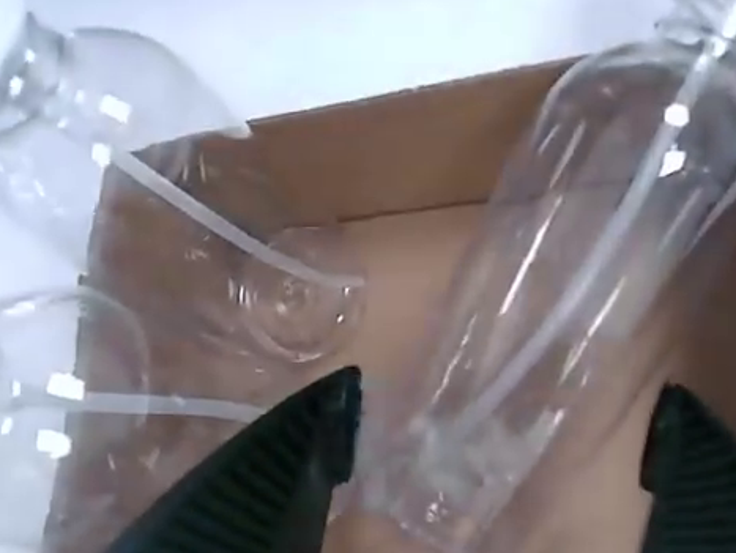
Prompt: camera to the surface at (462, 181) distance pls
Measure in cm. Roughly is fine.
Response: ~20 centimeters

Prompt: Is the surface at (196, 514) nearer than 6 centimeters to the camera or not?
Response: no

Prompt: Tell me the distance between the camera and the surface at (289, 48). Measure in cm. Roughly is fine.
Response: ~26 centimeters

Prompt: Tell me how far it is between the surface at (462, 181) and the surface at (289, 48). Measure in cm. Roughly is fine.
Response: ~10 centimeters

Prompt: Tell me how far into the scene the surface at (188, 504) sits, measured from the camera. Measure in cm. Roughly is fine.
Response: ~10 centimeters

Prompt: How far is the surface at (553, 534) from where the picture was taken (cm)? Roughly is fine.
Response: ~17 centimeters

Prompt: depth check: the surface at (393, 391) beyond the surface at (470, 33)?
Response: no

